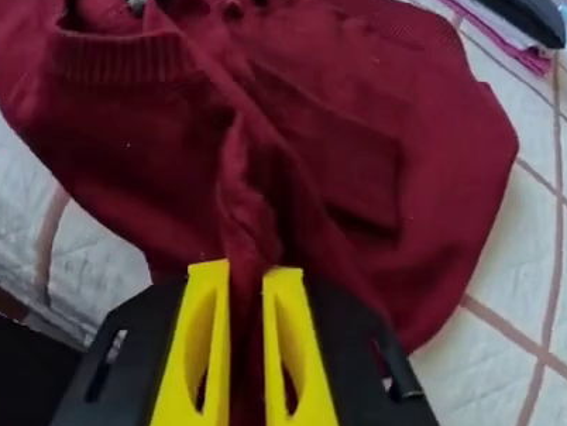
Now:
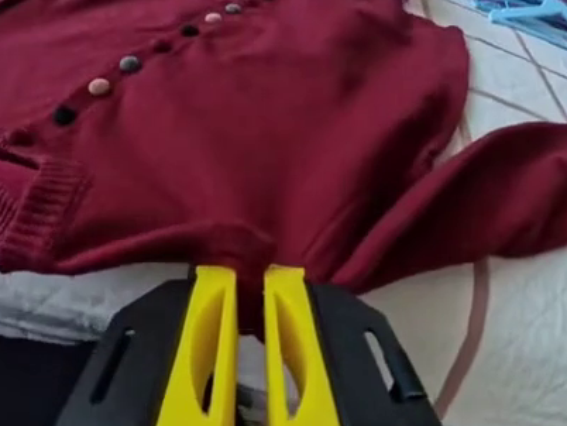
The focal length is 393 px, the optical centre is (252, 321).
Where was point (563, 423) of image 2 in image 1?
out of view
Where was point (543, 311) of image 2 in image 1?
out of view
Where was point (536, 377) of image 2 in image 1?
out of view
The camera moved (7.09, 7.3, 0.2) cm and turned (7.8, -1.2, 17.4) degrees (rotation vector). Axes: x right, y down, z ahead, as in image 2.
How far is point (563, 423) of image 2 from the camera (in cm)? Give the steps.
Match in image 1: out of view, so can't triangulate
Estimated depth ≈ 23.6 cm
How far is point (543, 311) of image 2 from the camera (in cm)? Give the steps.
Match in image 1: out of view, so can't triangulate
Estimated depth ≈ 22.5 cm
